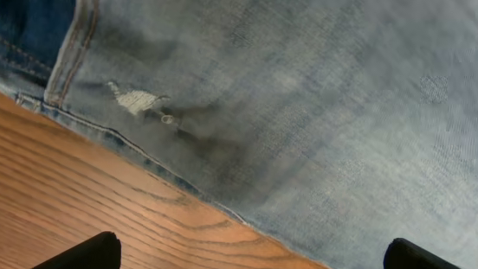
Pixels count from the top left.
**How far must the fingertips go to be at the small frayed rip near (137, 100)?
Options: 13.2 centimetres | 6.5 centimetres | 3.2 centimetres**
13.2 centimetres

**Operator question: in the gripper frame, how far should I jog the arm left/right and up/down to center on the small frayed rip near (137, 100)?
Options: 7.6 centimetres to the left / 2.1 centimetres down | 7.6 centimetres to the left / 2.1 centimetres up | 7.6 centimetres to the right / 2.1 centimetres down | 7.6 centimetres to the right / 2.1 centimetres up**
7.6 centimetres to the left / 2.1 centimetres up

